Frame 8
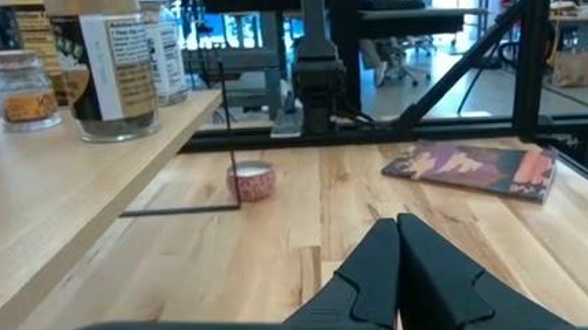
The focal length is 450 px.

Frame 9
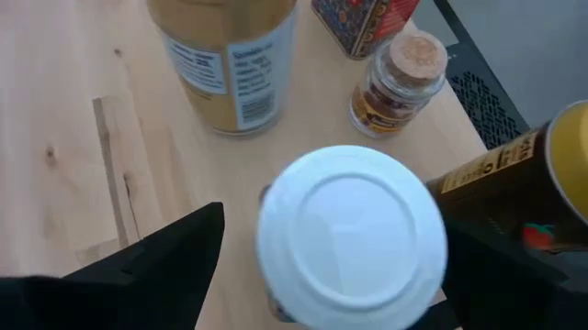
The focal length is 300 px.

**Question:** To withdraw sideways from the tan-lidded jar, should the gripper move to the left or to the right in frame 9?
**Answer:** Left

